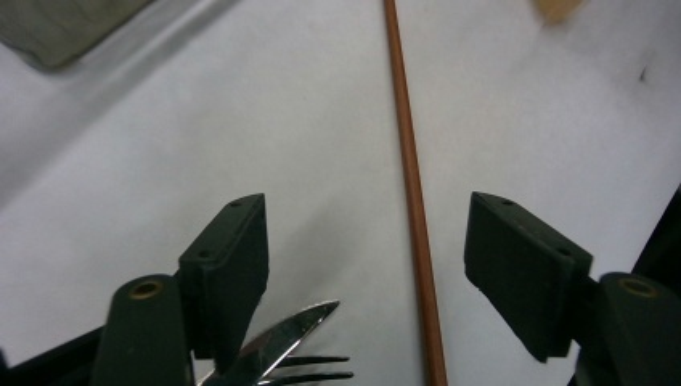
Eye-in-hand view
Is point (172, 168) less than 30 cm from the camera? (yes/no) yes
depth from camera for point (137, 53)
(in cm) about 14.7 cm
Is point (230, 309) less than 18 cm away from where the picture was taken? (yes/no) yes
